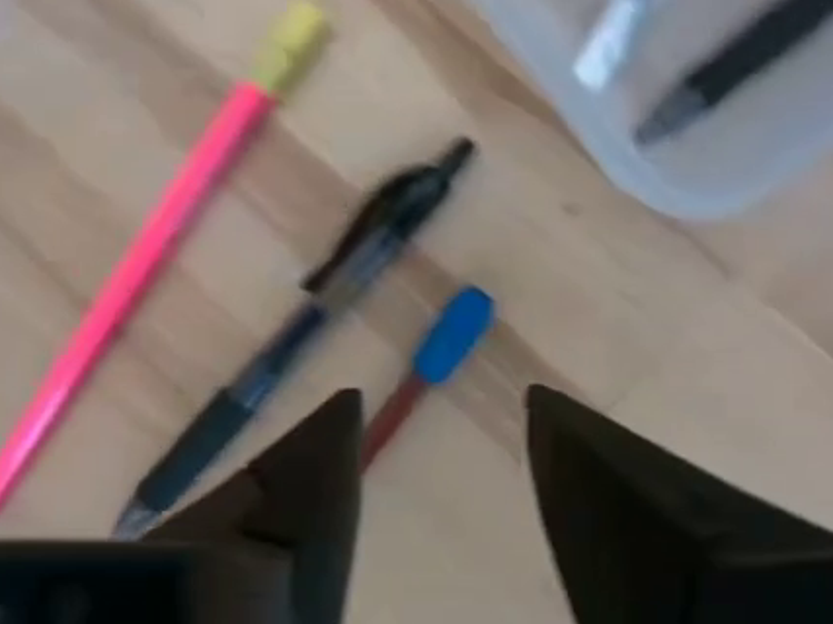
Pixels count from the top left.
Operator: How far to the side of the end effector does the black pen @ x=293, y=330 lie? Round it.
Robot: Estimate: 0.03 m left.
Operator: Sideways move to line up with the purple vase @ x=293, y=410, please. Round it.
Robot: I can't answer that: there isn't a purple vase in the photo.
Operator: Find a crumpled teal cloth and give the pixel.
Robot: The camera can't see the crumpled teal cloth from here.
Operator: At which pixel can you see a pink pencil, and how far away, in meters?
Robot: x=137, y=264, 0.17 m
